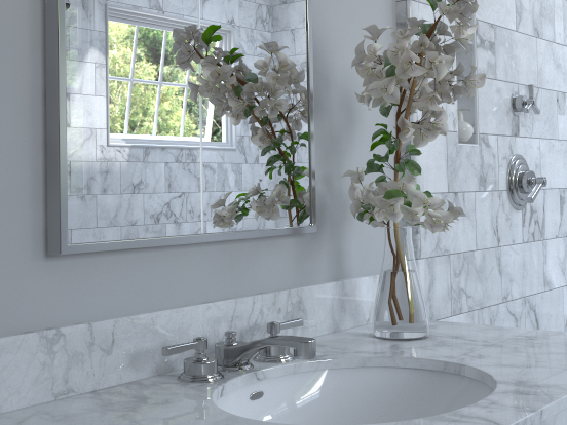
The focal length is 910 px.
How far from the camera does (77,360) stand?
56.8 inches

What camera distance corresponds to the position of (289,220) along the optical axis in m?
1.88

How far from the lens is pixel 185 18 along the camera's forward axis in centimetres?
163

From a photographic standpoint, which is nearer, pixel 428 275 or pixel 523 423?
pixel 523 423

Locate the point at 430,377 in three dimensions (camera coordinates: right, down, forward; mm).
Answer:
(268, 300, 1702)

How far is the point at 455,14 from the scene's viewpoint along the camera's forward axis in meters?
1.70

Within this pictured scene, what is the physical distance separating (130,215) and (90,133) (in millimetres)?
159

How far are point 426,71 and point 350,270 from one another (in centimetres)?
56

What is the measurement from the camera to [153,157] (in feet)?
5.13

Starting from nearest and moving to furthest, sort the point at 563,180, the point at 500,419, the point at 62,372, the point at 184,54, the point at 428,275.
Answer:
1. the point at 500,419
2. the point at 62,372
3. the point at 184,54
4. the point at 428,275
5. the point at 563,180

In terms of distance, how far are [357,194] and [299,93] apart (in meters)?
0.26

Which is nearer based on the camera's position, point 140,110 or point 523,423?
point 523,423

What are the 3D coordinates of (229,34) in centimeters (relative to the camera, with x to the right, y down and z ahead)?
(-10, -34, 172)

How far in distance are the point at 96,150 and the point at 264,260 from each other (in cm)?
52

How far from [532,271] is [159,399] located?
3948 millimetres

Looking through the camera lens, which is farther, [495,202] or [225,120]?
[495,202]

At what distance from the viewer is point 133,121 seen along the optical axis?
1.52 meters

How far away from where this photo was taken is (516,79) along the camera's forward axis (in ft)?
18.0

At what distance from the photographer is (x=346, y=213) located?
6.89 ft

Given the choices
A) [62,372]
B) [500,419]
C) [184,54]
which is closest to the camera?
[500,419]

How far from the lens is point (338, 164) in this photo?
2073mm

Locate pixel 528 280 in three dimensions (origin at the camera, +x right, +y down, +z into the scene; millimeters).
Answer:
(1320, 364, 5015)

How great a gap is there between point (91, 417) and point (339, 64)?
3.53 feet
